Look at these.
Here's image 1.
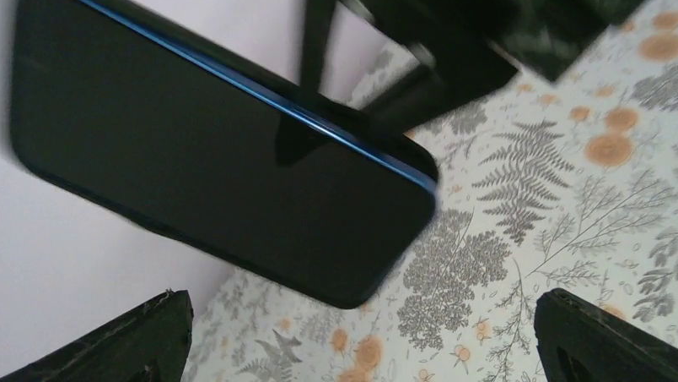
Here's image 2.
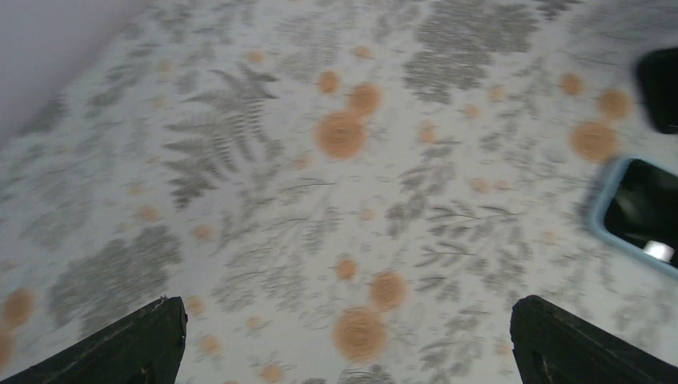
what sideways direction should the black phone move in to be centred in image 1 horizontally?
Right.

